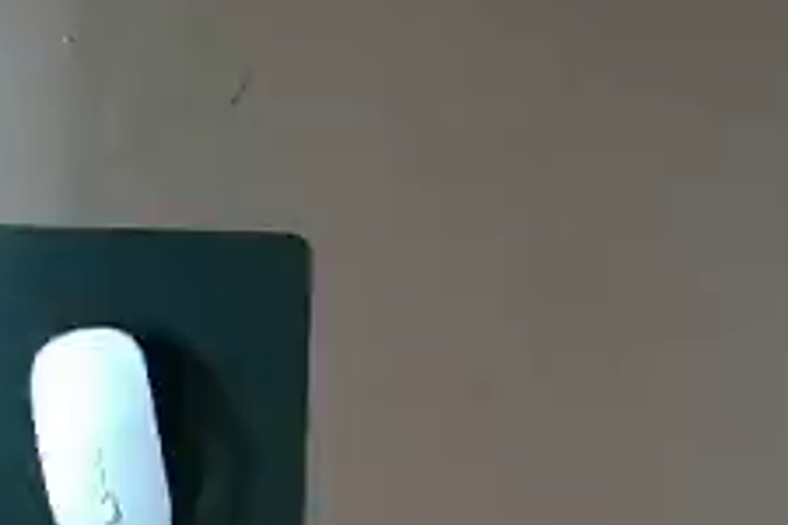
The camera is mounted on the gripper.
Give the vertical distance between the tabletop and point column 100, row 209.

0 mm

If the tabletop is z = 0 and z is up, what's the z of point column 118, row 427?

30 mm

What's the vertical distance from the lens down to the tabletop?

663 mm

